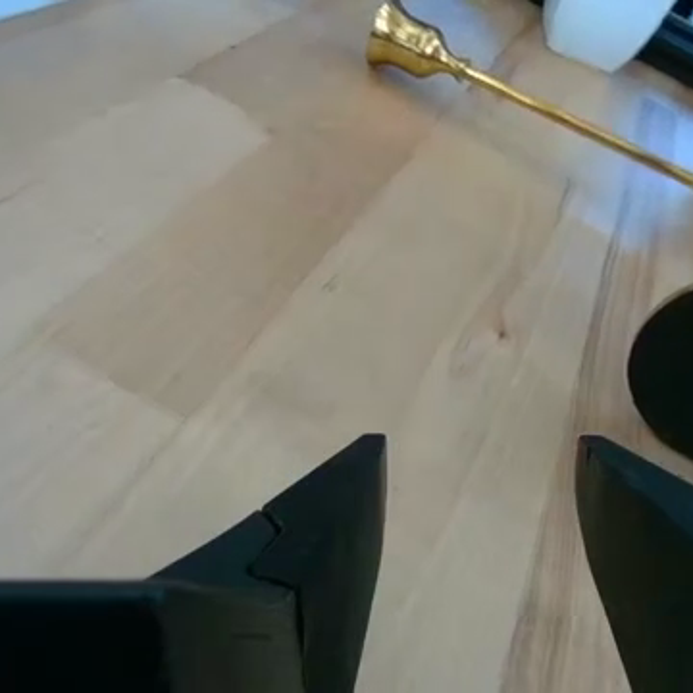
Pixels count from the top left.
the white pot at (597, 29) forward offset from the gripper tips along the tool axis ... 34 centimetres
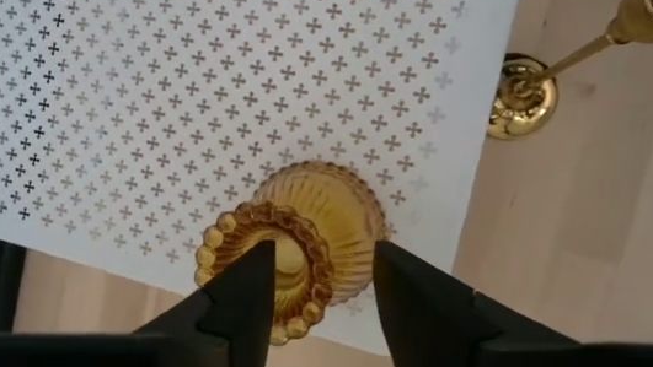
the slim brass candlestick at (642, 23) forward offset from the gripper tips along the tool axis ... 6 centimetres
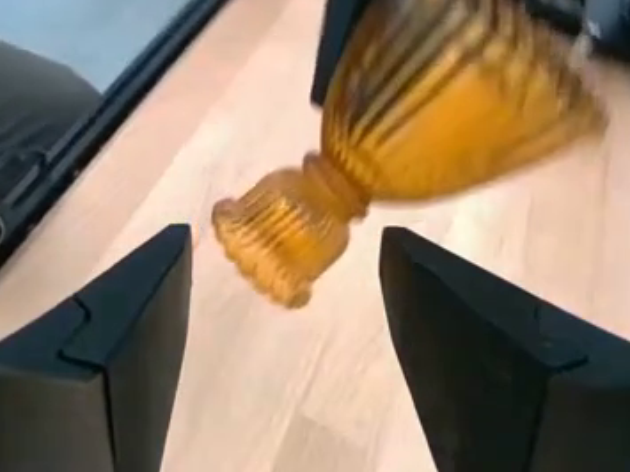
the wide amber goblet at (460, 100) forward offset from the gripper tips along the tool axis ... 3 centimetres
